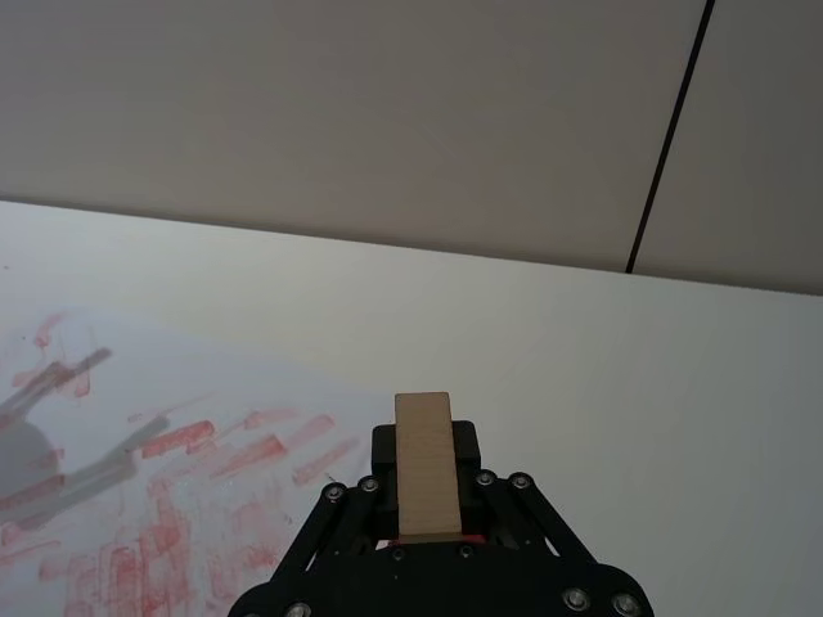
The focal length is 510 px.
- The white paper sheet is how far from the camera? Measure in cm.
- Roughly 29.0 centimeters
